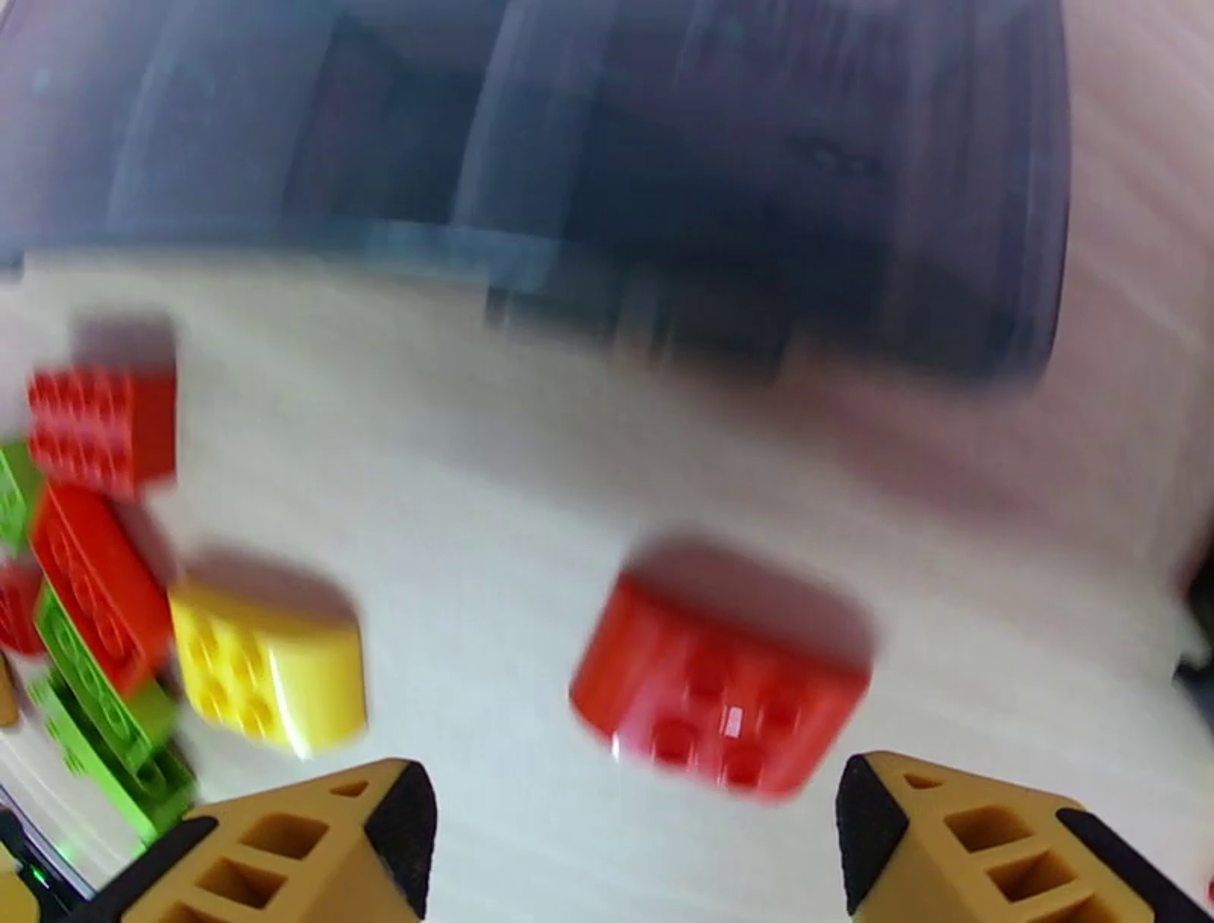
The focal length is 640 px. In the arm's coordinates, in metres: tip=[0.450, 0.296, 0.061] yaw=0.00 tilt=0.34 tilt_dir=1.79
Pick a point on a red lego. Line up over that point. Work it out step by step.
Red lego: pixel (689, 694)
Spot straight below the gripper: (649, 700)
Offset right in the image: about 0.008 m
Offset up in the image: about 0.002 m
Image right, in the arm's axes = (cos(yaw), sin(yaw)) = (cos(0.00), sin(0.00)) = (1.000, 0.000)
Image up, in the arm's axes = (-sin(yaw), cos(yaw)) = (0.000, 1.000)
Move = offset right * image right + offset up * image up = 0.008 * (1.000, 0.000) + 0.002 * (0.000, 1.000) = (0.008, 0.002) m
Target = tip + move = (0.450, 0.296) + (0.008, 0.002) = (0.458, 0.298) m
Length of the move = sqrt(0.008^2 + 0.002^2) = 0.008 m
Lined up before the move (within 0.02 m)? 0.008 < 0.02, so yes
